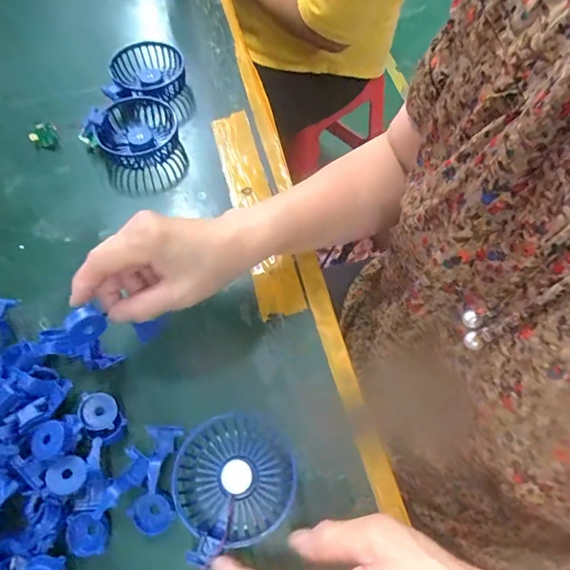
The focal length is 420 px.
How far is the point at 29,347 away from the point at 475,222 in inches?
14.10

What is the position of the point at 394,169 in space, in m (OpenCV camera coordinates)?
(0.101, -0.106, 0.386)

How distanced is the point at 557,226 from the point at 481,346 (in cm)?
9.1

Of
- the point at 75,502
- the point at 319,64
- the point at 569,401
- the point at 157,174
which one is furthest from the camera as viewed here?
the point at 319,64

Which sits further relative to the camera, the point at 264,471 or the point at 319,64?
the point at 319,64

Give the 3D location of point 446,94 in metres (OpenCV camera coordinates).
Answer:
(0.105, -0.124, 0.272)

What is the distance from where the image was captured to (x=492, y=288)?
258mm

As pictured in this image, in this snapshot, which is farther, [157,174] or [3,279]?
[157,174]

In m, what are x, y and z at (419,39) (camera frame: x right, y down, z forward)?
(0.634, -1.150, 1.973)

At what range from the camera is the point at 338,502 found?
33.3 cm

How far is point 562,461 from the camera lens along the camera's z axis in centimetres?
21.4

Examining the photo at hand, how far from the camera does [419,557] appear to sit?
0.239m

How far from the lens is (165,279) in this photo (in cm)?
31.6

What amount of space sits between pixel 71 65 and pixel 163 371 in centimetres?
89.2

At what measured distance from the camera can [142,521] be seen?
1.046 ft

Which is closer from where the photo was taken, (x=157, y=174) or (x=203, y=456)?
(x=203, y=456)

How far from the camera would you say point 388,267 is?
1.245 ft

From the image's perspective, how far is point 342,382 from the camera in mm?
373

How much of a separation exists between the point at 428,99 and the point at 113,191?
344 mm

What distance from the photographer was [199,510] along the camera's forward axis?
1.064 feet

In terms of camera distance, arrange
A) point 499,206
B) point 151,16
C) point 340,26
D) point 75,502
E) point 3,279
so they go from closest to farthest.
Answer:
1. point 499,206
2. point 75,502
3. point 3,279
4. point 340,26
5. point 151,16

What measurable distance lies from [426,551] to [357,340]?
0.238 meters

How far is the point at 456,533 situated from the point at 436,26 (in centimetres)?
233.8
